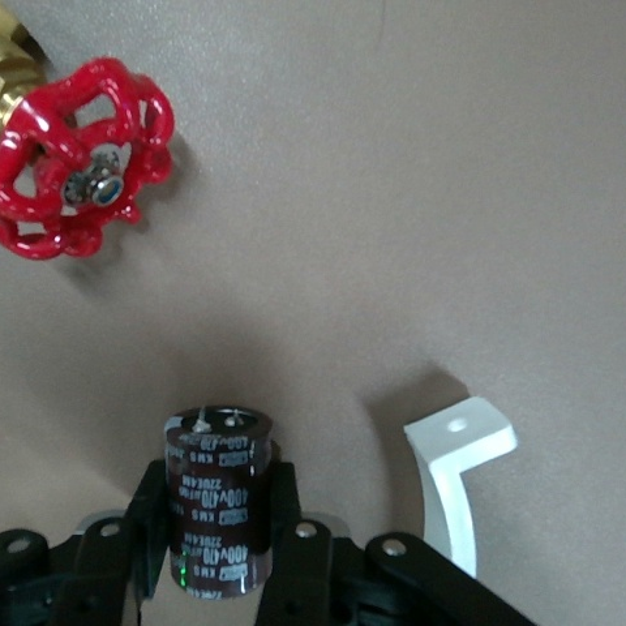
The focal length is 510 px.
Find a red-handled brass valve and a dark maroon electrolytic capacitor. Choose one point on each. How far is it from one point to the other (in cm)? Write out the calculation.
Red-handled brass valve: pixel (74, 157), depth ≈ 10.0 cm
Dark maroon electrolytic capacitor: pixel (218, 502), depth ≈ 13.3 cm
Gap across the image ≈ 8.5 cm
Depth gap = 13.3 - 10.0 = 3.3 cm
Distance = √(gap across the image² + depth gap²) = √(8.5² + 3.3²) = 9.1 cm
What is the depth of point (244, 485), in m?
0.135
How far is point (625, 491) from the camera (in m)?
0.165
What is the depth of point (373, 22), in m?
0.139
